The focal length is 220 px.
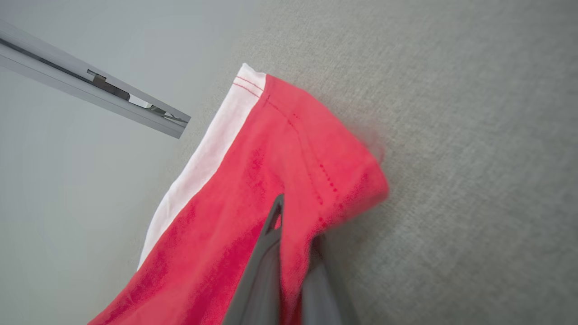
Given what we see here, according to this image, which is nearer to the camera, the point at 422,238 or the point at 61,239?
the point at 422,238

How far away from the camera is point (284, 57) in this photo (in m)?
0.179

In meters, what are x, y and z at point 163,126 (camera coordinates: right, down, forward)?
(-0.322, -0.092, 0.578)

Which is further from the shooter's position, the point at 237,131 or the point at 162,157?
the point at 162,157

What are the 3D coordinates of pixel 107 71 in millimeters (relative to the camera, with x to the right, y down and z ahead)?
(-394, -198, 477)

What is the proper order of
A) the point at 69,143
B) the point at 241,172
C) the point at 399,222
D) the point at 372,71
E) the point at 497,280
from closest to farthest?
the point at 497,280 < the point at 399,222 < the point at 372,71 < the point at 241,172 < the point at 69,143

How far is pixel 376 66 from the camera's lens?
109 millimetres

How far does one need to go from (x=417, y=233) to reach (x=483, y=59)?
6.9 centimetres

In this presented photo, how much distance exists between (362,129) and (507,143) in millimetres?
50

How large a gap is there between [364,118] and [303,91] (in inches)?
1.79

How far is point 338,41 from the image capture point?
0.137m

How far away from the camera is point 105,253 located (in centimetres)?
64.2

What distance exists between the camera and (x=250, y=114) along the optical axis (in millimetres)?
160

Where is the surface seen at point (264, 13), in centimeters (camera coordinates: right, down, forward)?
(-2.6, -16.8, 25.2)

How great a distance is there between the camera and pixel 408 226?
7.8cm

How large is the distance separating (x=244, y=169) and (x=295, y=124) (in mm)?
44

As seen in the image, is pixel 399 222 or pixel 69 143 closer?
pixel 399 222

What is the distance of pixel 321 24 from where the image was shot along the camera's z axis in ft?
0.517

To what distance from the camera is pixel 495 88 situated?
76 mm

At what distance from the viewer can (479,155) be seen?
0.072m

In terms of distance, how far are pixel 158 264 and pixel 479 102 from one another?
20.9 centimetres

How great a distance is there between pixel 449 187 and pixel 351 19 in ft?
0.373

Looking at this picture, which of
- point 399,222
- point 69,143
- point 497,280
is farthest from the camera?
point 69,143
